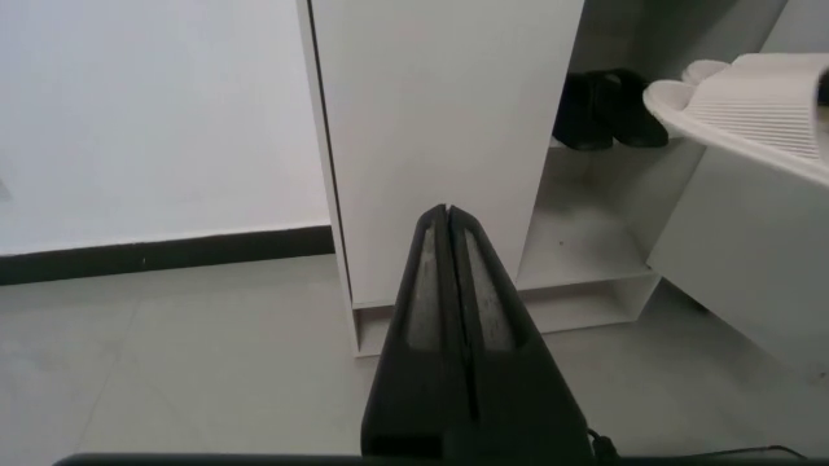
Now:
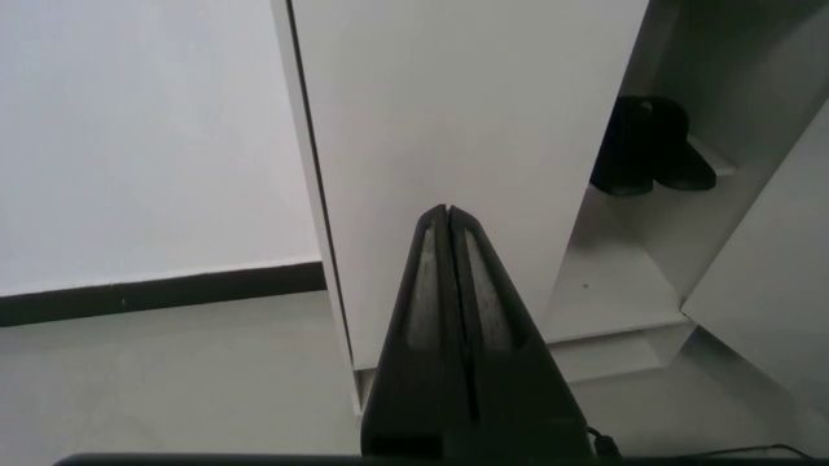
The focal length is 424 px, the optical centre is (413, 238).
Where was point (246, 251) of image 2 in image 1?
[257, 214]
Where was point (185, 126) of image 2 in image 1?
[208, 95]
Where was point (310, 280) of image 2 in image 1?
[314, 243]
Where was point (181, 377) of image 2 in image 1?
[199, 325]
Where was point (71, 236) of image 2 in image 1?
[102, 197]
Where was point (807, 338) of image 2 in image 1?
[743, 272]
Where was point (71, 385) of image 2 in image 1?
[100, 332]
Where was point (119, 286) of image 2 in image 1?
[142, 246]
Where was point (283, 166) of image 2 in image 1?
[292, 133]
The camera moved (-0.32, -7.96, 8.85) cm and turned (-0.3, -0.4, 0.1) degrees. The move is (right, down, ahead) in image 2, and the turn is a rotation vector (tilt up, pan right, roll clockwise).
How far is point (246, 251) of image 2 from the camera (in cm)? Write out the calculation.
Same point in image 1: (257, 214)
Lens distortion: small
Corrected for the turn = (257, 214) rotated by (0.3, 0.4, -0.1) degrees = (260, 212)
Parallax in y = 212 - 251 = -39 px
Pixels from centre = 212 - 238 = -26 px
Depth = (focal length * move down - pixels from centre * move ahead) / parallax = (424 * (-7.96) - (-26) * 8.85) / (-39) = (-3375.04 - (-230.1)) / (-39) = -3144.94 / (-39) = 80.6 cm
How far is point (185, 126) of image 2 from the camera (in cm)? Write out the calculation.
Same point in image 1: (208, 95)
Lens distortion: small
Corrected for the turn = (208, 95) rotated by (0.3, 0.4, -0.1) degrees = (211, 93)
Parallax in y = 93 - 126 = -33 px
Pixels from centre = 93 - 238 = -145 px
Depth = (focal length * move down - pixels from centre * move ahead) / parallax = (424 * (-7.96) - (-145) * 8.85) / (-33) = (-3375.04 - (-1283.25)) / (-33) = -2091.79 / (-33) = 63.4 cm
